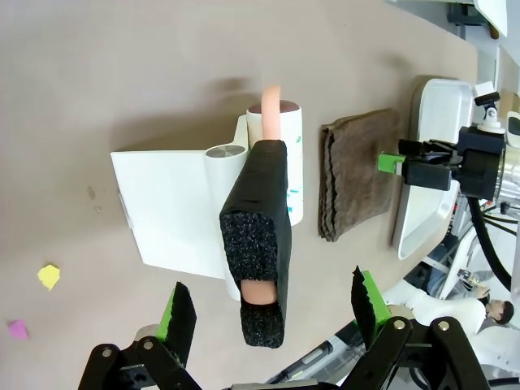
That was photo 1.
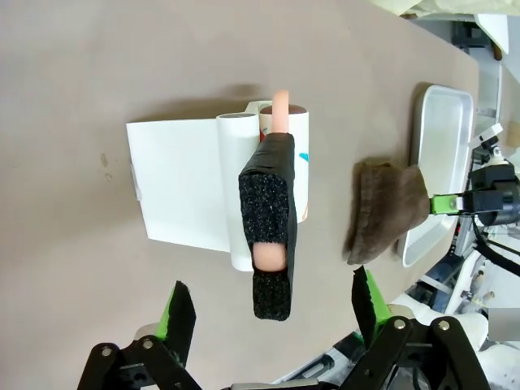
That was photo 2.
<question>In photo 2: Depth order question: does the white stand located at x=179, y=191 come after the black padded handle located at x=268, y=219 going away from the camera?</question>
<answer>Yes.</answer>
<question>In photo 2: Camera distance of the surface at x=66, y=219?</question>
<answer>20.0 cm.</answer>
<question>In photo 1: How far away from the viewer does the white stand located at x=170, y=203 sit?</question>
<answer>20.0 cm.</answer>
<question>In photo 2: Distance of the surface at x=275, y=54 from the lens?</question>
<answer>26.0 cm.</answer>
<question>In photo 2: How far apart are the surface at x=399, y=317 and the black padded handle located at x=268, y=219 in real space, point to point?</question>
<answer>6.4 cm.</answer>
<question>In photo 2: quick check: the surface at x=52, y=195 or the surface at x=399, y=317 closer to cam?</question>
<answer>The surface at x=399, y=317.</answer>
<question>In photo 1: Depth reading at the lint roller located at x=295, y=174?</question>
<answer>23.5 cm.</answer>
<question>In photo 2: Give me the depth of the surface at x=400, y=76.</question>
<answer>38.7 cm.</answer>
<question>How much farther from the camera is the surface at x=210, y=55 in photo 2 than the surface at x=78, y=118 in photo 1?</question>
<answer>5.5 cm.</answer>
